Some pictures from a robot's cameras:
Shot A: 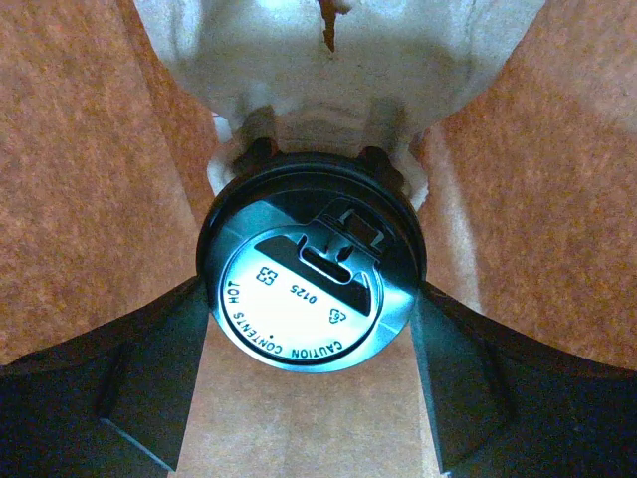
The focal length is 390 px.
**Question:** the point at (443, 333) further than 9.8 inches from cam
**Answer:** no

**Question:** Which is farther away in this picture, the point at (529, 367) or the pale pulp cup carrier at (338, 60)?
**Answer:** pale pulp cup carrier at (338, 60)

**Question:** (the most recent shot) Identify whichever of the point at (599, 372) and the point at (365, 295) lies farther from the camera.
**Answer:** point at (365, 295)

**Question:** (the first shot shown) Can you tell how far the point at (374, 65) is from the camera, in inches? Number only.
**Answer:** 5.6

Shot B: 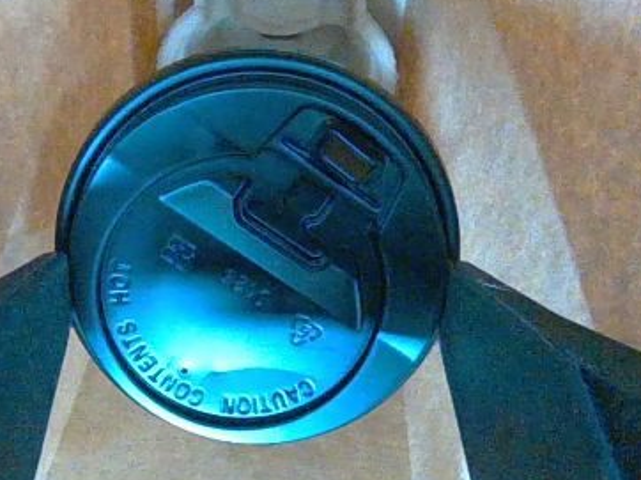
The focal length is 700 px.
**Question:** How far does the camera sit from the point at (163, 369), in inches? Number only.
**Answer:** 5.8

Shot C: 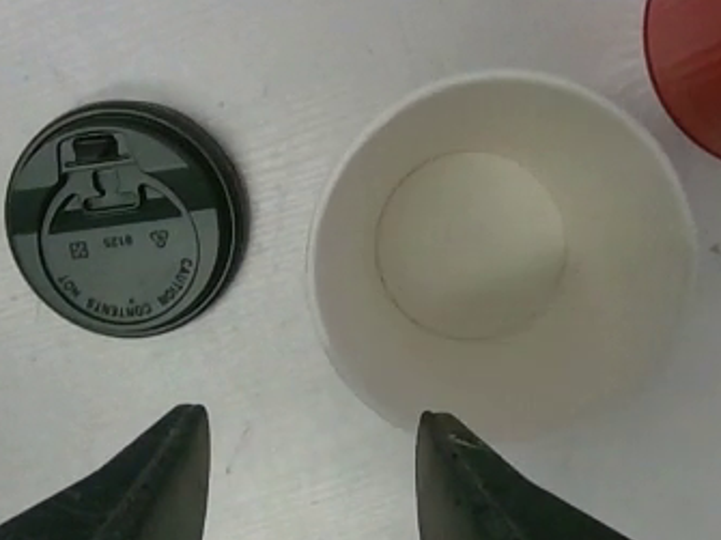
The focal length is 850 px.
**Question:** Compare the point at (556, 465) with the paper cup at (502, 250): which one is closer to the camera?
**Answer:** paper cup at (502, 250)

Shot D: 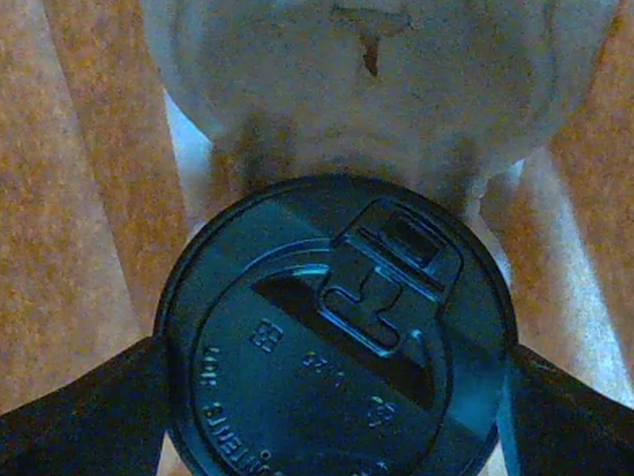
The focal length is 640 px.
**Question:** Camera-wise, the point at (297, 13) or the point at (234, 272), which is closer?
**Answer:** point at (234, 272)

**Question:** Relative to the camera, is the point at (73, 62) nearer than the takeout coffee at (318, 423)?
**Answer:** no

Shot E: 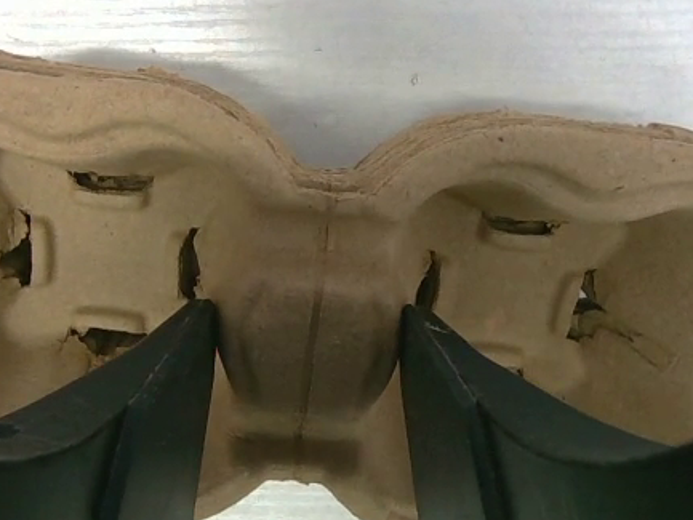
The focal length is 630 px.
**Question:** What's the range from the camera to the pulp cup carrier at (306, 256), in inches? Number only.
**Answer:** 5.0

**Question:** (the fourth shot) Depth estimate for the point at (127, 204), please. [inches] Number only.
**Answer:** 6.7

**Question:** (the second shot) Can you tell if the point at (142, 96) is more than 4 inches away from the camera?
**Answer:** yes

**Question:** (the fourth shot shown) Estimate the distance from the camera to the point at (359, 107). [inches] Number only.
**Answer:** 6.5

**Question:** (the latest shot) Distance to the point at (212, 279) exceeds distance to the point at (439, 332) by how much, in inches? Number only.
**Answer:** 0.9

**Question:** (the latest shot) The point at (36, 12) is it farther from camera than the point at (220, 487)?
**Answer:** yes

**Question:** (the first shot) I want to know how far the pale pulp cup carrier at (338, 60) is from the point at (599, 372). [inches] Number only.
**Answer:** 4.8

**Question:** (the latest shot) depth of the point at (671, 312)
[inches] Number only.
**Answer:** 6.1

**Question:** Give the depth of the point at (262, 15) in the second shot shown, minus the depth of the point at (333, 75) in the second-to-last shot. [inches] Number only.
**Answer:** 3.4

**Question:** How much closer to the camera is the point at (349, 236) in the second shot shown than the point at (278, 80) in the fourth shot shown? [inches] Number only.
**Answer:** 0.9

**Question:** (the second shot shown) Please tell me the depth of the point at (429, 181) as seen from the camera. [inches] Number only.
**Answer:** 5.6

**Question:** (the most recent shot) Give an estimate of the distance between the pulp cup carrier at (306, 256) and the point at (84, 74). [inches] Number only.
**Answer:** 2.2

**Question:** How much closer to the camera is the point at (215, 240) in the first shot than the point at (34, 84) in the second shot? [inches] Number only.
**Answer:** 2.0

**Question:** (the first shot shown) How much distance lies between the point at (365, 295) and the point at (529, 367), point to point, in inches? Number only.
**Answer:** 2.7

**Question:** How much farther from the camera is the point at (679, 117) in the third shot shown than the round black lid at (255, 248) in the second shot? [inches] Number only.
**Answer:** 6.5

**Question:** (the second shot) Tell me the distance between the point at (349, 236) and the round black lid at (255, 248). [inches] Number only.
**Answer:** 0.8

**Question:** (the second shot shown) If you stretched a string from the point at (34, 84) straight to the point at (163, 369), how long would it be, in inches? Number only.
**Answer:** 3.4

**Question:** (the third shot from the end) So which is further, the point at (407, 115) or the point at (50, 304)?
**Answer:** point at (50, 304)

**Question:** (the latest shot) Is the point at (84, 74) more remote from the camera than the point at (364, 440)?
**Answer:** no

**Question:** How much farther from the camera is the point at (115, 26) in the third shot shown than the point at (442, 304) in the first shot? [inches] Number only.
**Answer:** 8.3

